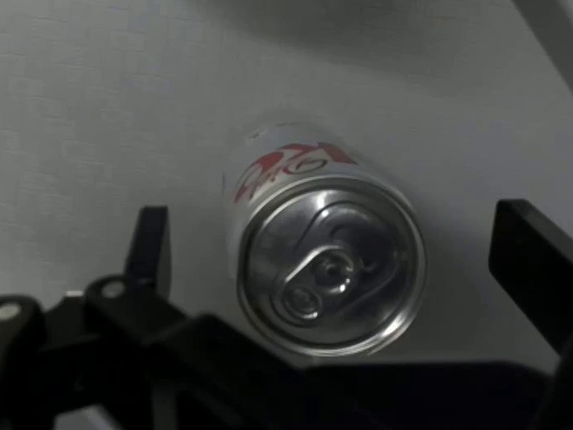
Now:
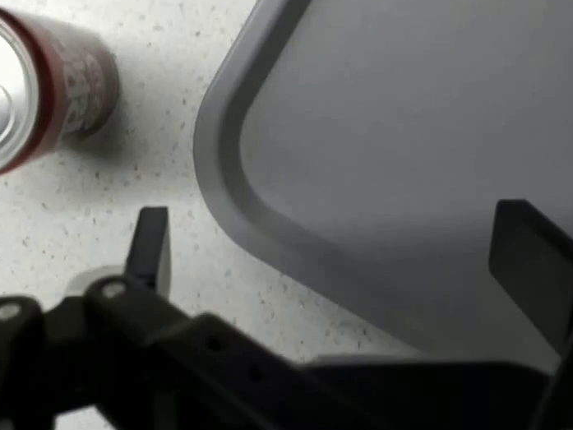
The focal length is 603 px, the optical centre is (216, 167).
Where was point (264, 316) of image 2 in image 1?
out of view
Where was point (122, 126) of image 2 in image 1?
out of view
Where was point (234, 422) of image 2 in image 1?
on the gripper
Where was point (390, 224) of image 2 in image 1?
out of view
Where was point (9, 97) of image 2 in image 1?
out of view
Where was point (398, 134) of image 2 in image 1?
[13, 141]
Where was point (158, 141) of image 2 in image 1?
out of view
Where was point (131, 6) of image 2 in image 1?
out of view
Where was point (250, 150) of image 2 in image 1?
out of view
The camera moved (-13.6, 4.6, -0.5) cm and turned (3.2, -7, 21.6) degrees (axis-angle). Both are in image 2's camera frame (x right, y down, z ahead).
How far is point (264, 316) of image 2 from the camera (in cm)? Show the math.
Match in image 1: out of view, so can't triangulate
Depth by eye ≈ 29.5 cm
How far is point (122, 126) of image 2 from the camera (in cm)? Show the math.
Match in image 1: out of view, so can't triangulate
Depth by eye ≈ 28.5 cm
